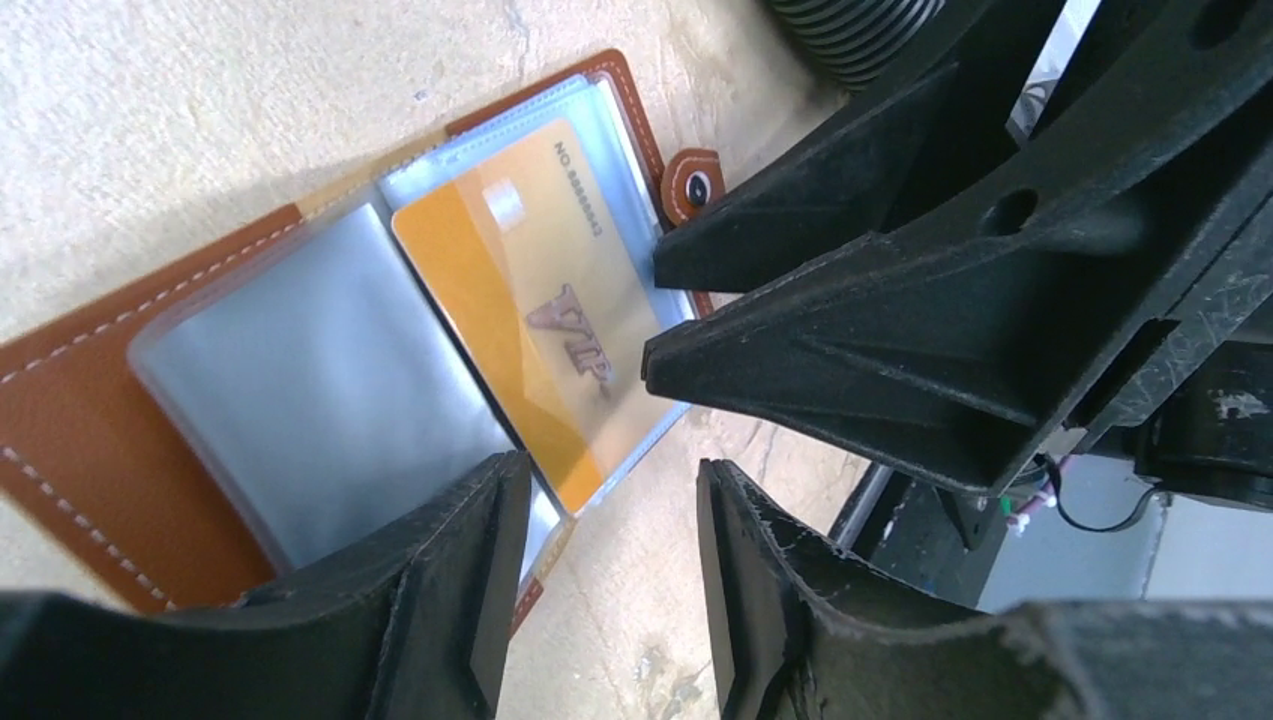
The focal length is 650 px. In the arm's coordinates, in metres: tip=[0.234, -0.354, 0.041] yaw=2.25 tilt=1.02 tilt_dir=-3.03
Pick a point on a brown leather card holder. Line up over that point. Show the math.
Brown leather card holder: pixel (90, 449)
Where the gripper would land: (555, 457)
Offset right in the picture ~ -0.091 m
Offset up in the picture ~ 0.012 m
Picture right, in the arm's axes = (cos(yaw), sin(yaw)) = (cos(2.25), sin(2.25)) = (-0.628, 0.778)
Picture up, in the arm's axes = (-sin(yaw), cos(yaw)) = (-0.778, -0.628)
Move = offset right * picture right + offset up * picture up = -0.091 * (-0.628, 0.778) + 0.012 * (-0.778, -0.628) = (0.048, -0.078) m
New position = tip + move = (0.234, -0.354) + (0.048, -0.078) = (0.282, -0.432) m
Length of the move = sqrt(0.048**2 + (-0.078)**2) = 0.092 m
Lined up before moving (within 0.02 m)? 0.092 >= 0.02, so no
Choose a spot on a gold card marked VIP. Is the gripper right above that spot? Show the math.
Gold card marked VIP: pixel (527, 285)
Where the gripper would land: (555, 457)
Offset right in the picture ~ -0.008 m
Offset up in the picture ~ 0.044 m
Picture right, in the arm's axes = (cos(yaw), sin(yaw)) = (cos(2.25), sin(2.25)) = (-0.628, 0.778)
Picture up, in the arm's axes = (-sin(yaw), cos(yaw)) = (-0.778, -0.628)
Move = offset right * picture right + offset up * picture up = -0.008 * (-0.628, 0.778) + 0.044 * (-0.778, -0.628) = (-0.029, -0.034) m
New position = tip + move = (0.234, -0.354) + (-0.029, -0.034) = (0.205, -0.388) m
Length of the move = sqrt((-0.029)**2 + (-0.034)**2) = 0.045 m
Lined up (within 0.02 m)? 0.045 >= 0.02, so no
